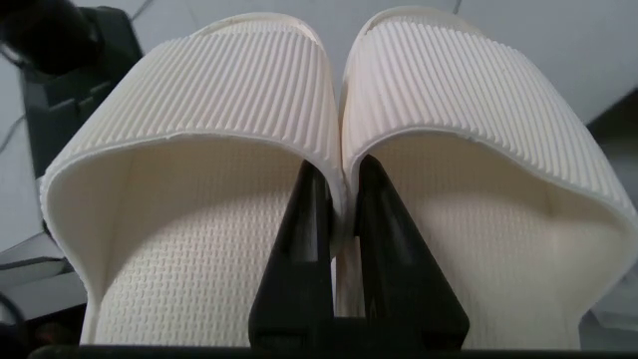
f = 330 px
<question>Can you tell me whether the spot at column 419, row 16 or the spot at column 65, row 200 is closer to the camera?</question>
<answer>spot at column 65, row 200</answer>
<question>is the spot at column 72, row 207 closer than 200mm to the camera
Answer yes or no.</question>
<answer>yes</answer>
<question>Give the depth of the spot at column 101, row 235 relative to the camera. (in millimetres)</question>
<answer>126</answer>
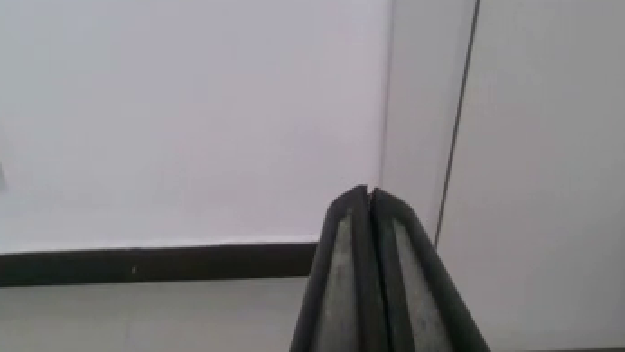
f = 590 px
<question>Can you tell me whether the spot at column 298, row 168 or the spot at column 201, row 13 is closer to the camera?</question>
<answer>spot at column 201, row 13</answer>
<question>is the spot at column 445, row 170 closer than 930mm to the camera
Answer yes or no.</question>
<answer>yes</answer>
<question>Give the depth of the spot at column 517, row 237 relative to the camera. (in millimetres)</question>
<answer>639</answer>
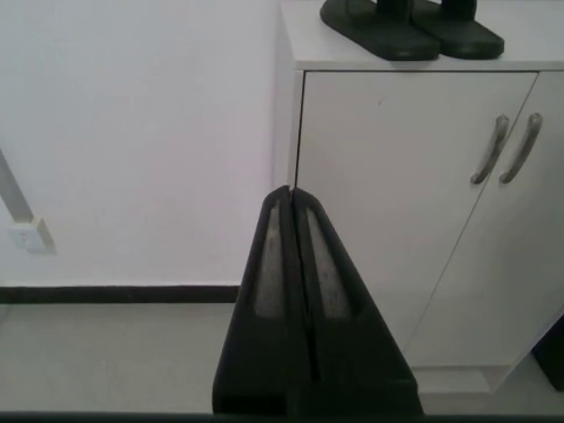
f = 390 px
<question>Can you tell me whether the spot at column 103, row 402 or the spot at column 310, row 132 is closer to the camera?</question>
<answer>spot at column 310, row 132</answer>
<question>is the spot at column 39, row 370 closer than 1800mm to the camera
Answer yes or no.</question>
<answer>yes</answer>
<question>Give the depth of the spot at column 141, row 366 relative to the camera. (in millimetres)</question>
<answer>1011</answer>
